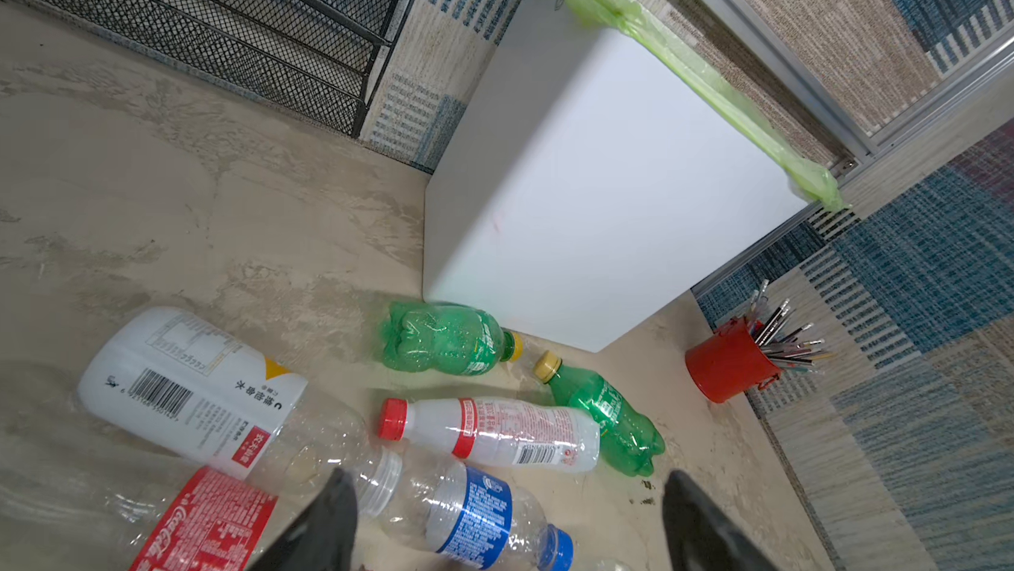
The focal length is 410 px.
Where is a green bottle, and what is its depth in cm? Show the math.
Pixel: (630, 439)
Edge pixels: (538, 360), (651, 462)
Apparent size = sqrt((651 - 538)^2 + (462 - 360)^2) = 152 px
Actual size ≈ 15.7 cm
Distance from the camera = focal length * actual size / apparent size = 410 * 15.7 / 152 = 42.3 cm
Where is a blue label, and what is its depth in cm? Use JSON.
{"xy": [477, 539], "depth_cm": 28.1}
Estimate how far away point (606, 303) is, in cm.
46.6
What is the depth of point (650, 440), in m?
0.435
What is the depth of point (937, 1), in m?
0.547
